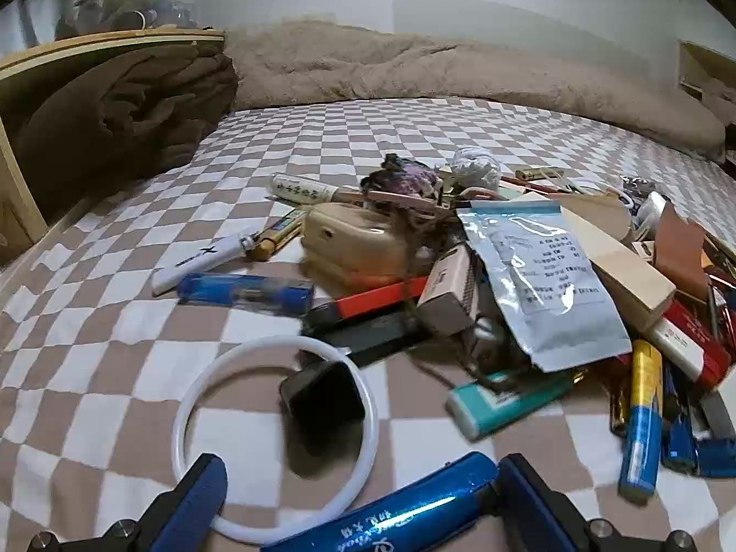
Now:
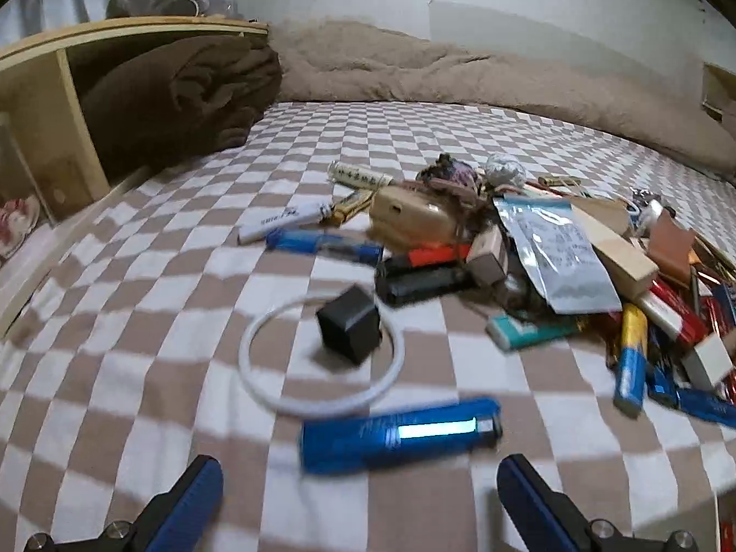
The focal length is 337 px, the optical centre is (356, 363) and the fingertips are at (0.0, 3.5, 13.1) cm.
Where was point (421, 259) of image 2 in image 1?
[356, 308]
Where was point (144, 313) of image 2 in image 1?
[54, 394]
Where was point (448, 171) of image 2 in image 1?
[396, 177]
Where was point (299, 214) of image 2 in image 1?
[218, 251]
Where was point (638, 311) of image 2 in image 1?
[651, 349]
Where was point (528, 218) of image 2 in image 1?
[504, 232]
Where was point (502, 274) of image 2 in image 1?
[468, 320]
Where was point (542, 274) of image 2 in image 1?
[526, 314]
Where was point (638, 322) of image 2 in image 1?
[652, 364]
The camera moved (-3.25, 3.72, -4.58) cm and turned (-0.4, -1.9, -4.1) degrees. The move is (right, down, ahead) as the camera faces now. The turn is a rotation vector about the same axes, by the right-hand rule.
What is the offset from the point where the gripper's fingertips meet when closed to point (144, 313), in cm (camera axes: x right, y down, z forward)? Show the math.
In image 1: (54, 394)
Lens distortion: too large to triangulate
Depth by eye ≈ 18.6 cm
Right of the camera ≈ -13.9 cm
Down from the camera ≈ -3.2 cm
Offset = (right, down, depth) − fingertips = (-13.9, -3.2, 18.6) − (0.0, 3.5, 13.1) = (-13.9, -6.7, 5.5) cm
Between the fingers? no
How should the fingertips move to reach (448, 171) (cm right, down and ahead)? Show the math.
In image 1: (396, 177)
Lens distortion: too large to triangulate
Depth by eye ≈ 21.3 cm
Right of the camera ≈ 6.8 cm
Down from the camera ≈ -14.2 cm
Offset = (right, down, depth) − fingertips = (6.8, -14.2, 21.3) − (0.0, 3.5, 13.1) = (6.8, -17.7, 8.2) cm
Between the fingers? no
